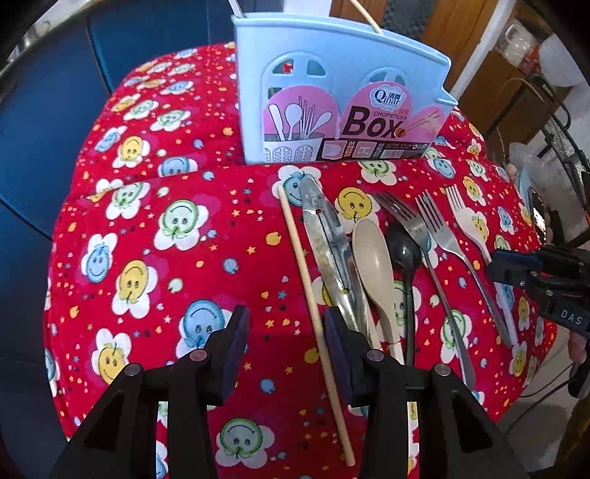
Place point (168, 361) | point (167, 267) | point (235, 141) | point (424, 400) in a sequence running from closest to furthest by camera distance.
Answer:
point (424, 400) < point (168, 361) < point (167, 267) < point (235, 141)

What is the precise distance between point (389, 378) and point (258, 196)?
0.436 feet

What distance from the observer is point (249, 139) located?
6.10 inches

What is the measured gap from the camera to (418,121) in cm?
15.6

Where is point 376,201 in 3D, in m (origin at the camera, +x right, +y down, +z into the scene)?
(0.061, -0.029, 0.163)

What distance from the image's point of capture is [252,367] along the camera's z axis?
113 mm

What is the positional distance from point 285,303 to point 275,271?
0.019 m

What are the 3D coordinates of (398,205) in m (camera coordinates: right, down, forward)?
(0.077, -0.026, 0.159)

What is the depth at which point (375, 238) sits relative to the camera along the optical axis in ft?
0.467

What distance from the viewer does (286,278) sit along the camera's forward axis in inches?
5.30

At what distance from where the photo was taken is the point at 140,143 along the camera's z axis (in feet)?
0.558

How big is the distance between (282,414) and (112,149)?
0.267m

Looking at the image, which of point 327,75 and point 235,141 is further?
point 235,141

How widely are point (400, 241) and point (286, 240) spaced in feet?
0.252

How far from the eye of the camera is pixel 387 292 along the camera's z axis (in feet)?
0.426

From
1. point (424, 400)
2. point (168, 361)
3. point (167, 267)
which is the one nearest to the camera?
point (424, 400)

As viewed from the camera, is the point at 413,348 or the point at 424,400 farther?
the point at 413,348

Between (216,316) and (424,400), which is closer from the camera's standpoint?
(424,400)

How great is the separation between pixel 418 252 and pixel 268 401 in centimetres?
13.4

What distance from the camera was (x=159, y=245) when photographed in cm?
13.3

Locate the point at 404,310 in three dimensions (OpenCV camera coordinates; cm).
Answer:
(7.1, 4.5, 13.3)

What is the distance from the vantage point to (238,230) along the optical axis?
0.143 m

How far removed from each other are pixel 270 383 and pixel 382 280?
90 mm
